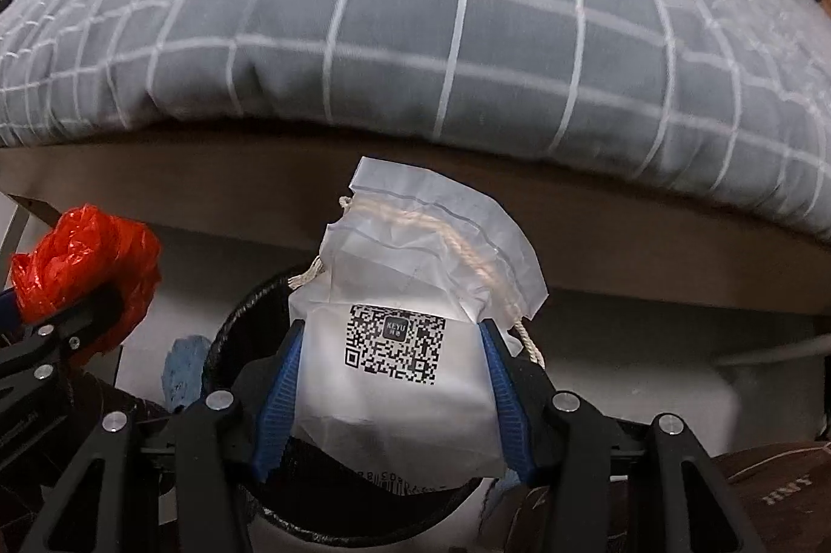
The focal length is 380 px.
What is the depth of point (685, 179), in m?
0.144
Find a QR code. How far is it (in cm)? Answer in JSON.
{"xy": [399, 344], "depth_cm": 9.8}
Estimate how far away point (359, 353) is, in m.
0.098
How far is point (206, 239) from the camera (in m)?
0.663
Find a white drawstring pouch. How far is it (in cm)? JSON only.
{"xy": [423, 259], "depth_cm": 12.3}
